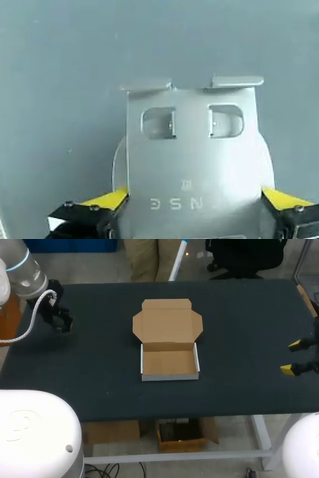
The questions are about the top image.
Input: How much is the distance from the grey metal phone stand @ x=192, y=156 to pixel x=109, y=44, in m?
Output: 0.179 metres.
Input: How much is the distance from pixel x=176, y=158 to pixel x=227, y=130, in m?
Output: 0.028 metres.
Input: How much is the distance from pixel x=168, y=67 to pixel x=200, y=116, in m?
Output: 0.131 metres.
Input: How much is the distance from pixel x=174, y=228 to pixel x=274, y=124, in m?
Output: 0.157 metres.
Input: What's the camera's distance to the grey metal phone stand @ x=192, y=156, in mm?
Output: 103 millimetres.
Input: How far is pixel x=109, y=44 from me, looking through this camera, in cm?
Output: 23.6 centimetres.
